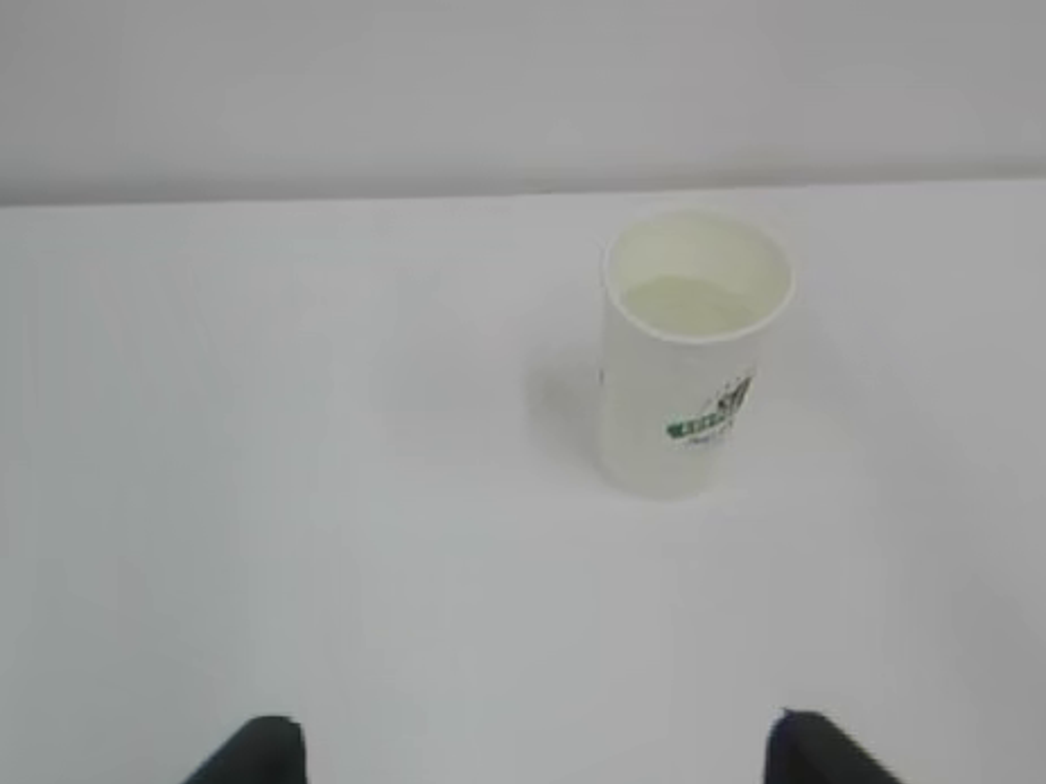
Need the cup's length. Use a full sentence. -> Measured end to end, the cup is approximately 12.3 cm.
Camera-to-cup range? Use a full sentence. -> Measured from the camera, the cup is 48.7 cm away.
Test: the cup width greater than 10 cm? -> No.
